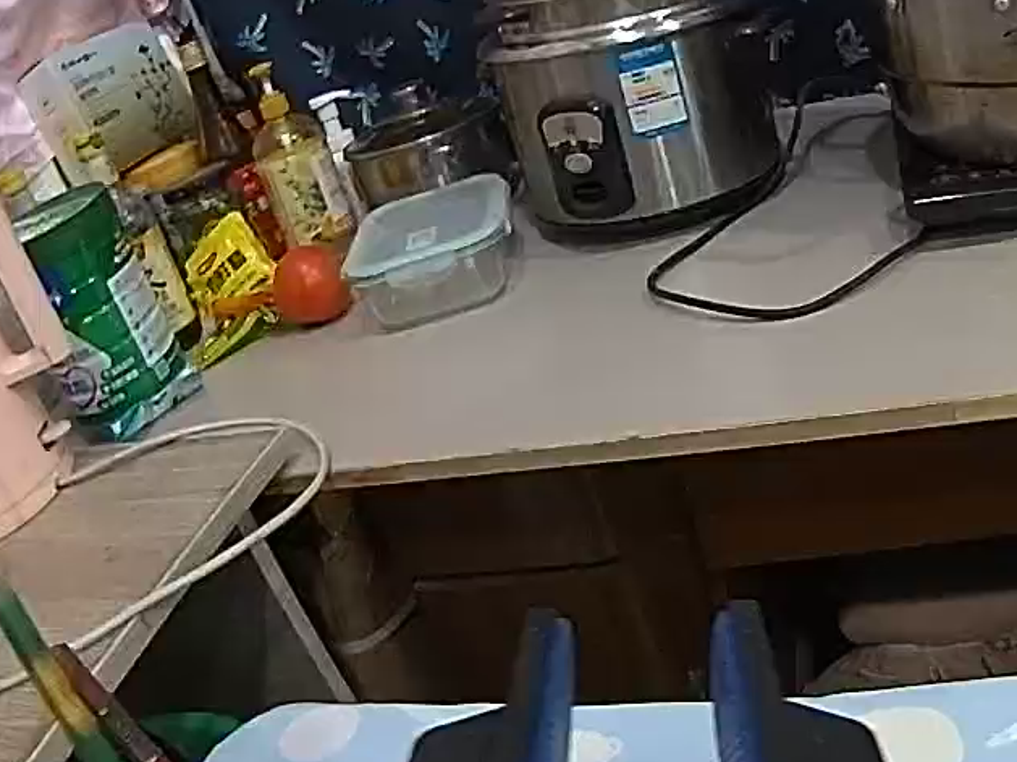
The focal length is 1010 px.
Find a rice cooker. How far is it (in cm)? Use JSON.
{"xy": [628, 49], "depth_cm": 79.1}
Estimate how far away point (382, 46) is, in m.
1.155
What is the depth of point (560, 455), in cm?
62.6
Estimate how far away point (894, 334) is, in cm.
63.5
